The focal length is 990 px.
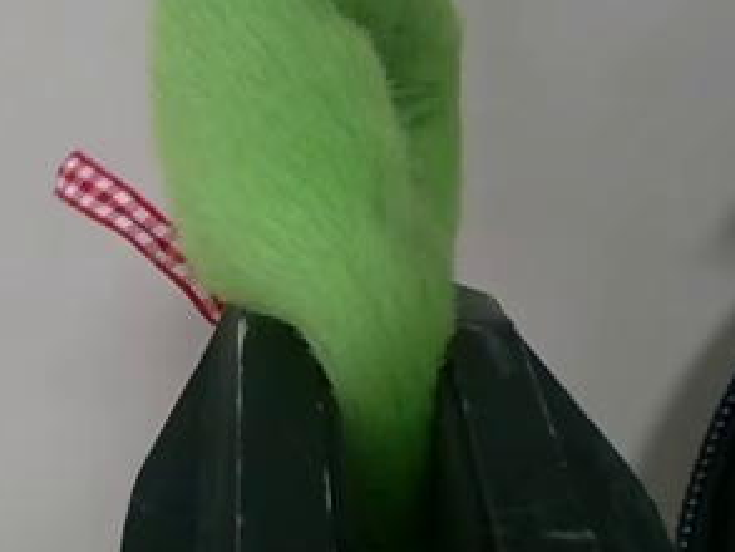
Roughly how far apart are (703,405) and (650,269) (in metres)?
0.022

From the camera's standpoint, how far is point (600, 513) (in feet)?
0.222

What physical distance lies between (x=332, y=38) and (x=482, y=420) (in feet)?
0.100

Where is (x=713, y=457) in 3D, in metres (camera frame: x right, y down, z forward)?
(0.039, 0.020, 0.117)

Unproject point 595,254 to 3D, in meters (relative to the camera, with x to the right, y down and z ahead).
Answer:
(0.035, -0.004, 0.158)

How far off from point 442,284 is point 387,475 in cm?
1.5

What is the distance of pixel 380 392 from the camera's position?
0.072 metres

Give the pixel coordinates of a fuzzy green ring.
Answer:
(317, 94)

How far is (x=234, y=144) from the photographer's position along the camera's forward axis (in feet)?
0.243

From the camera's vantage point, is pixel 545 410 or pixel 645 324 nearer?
pixel 545 410

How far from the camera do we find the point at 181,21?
0.250 feet

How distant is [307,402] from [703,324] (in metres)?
0.093

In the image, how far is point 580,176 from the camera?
164 millimetres

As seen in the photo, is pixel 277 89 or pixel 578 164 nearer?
pixel 277 89

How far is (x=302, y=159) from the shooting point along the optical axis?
0.073m

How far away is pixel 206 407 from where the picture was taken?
0.227 ft

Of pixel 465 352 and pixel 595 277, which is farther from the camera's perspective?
pixel 595 277

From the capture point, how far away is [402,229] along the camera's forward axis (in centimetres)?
7.4
